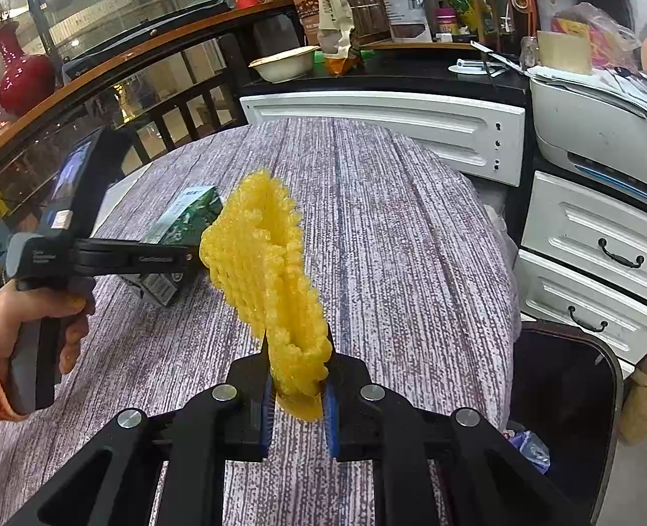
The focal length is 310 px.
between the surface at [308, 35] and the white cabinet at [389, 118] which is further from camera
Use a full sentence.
Of the surface at [308, 35] and the white cabinet at [389, 118], the one sitting further away is the surface at [308, 35].
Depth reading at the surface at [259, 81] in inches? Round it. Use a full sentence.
The surface at [259, 81] is at a depth of 30 inches.
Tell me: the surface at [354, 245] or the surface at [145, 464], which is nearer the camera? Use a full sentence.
Of the surface at [354, 245] and the surface at [145, 464], the lower depth value goes to the surface at [145, 464].
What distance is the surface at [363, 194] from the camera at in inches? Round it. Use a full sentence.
The surface at [363, 194] lies at roughly 12 inches from the camera.
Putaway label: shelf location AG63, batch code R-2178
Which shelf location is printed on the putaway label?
The shelf location on the label is AG63.
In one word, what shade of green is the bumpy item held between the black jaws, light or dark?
Yellow
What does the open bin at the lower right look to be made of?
Dark plastic
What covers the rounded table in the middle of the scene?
It is covered with a streaky greyish-purple cloth.
